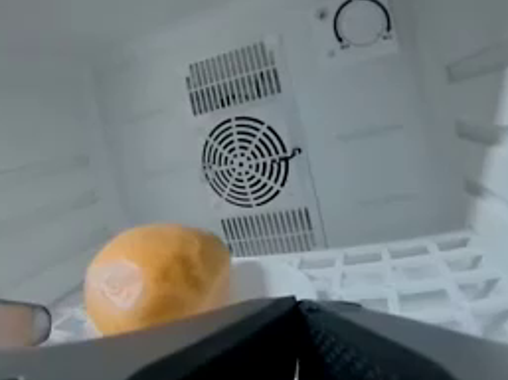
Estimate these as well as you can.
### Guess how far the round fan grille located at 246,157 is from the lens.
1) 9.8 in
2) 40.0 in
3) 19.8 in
1) 9.8 in

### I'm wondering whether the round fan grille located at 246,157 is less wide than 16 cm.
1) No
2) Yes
2) Yes

